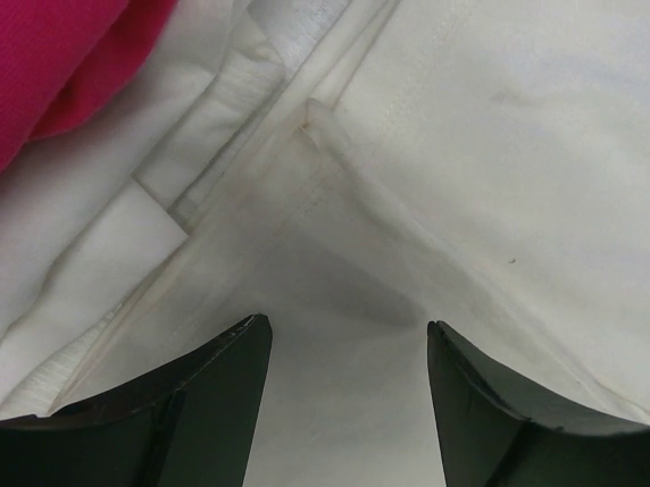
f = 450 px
How far do I shift left or right to line up with the cloth seen at <69, 53>? (in centimetres) Format: JSON Positive means right.
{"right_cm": -4}
